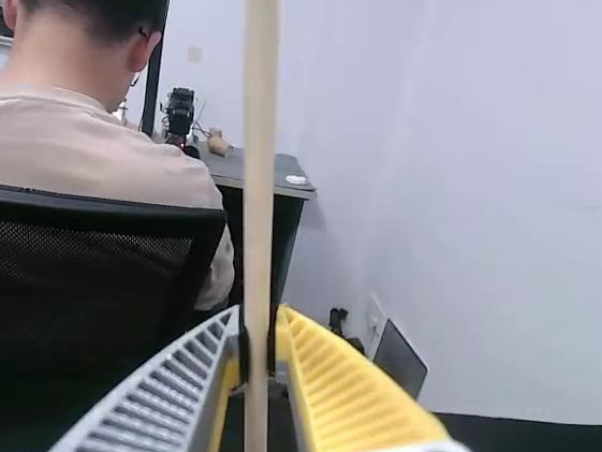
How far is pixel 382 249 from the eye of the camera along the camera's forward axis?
73.30 inches

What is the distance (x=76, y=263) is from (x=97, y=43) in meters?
0.292

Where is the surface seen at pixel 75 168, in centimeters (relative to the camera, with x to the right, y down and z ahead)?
(-26.0, -6.7, 55.3)

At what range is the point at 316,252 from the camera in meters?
2.085

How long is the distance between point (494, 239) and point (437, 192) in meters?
0.337

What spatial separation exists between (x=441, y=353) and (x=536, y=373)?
0.354 metres

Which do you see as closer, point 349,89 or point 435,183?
point 435,183

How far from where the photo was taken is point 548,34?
1.184 meters

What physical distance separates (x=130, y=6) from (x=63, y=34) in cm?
9.1

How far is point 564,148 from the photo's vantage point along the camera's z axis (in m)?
1.080

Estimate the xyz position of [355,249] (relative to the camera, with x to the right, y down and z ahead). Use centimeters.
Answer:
(23.1, 10.0, 206.9)

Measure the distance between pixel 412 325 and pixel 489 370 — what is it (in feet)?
1.280

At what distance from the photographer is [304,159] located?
6.890 ft

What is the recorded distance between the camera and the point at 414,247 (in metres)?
1.634

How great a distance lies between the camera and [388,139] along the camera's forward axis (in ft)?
6.464

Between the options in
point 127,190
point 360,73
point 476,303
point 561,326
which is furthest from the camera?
point 360,73

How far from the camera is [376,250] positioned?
191.4 centimetres

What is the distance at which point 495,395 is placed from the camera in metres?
1.155

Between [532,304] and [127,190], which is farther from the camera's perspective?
[532,304]

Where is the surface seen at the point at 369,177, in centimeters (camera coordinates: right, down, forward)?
(28.0, -19.7, 200.4)

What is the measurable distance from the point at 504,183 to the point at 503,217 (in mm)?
89

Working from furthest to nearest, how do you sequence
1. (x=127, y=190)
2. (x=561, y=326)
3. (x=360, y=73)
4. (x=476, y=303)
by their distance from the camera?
(x=360, y=73) > (x=476, y=303) > (x=561, y=326) > (x=127, y=190)
